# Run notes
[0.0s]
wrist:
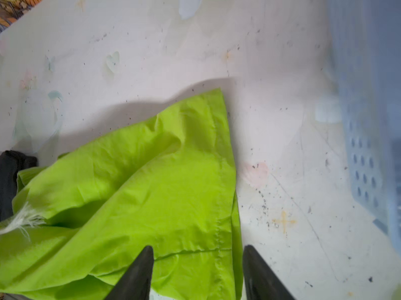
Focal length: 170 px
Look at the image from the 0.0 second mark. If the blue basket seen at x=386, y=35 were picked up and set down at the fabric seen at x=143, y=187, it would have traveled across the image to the left.
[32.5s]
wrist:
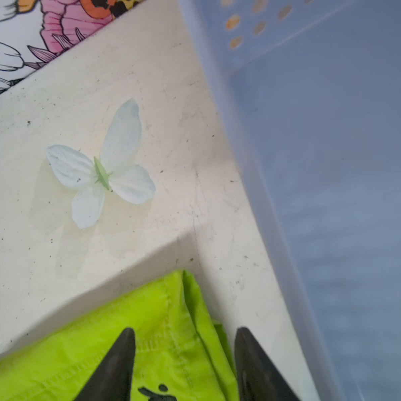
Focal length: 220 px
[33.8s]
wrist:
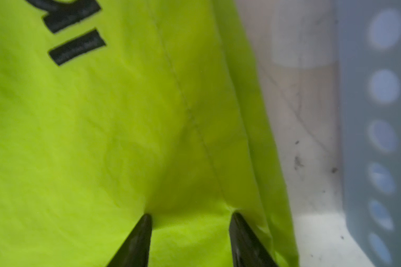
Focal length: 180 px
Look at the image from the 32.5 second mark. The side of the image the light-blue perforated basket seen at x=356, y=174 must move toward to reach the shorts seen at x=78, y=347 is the left.
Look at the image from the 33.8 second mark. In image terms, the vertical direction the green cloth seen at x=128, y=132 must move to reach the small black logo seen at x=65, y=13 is up.
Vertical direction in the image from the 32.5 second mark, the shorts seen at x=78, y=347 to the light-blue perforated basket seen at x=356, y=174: up.
